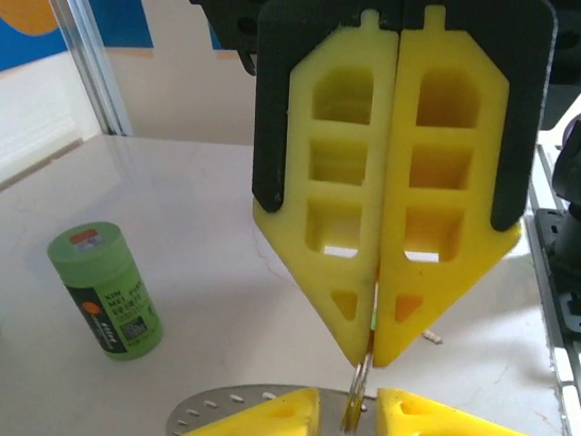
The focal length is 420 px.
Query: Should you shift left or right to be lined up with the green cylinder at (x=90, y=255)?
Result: Left
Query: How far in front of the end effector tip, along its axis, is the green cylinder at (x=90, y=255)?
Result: 18.9cm
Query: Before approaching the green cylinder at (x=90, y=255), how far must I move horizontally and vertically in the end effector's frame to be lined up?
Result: 17.6cm left, then 5.3cm down
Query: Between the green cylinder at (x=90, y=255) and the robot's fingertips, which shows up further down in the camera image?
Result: The robot's fingertips
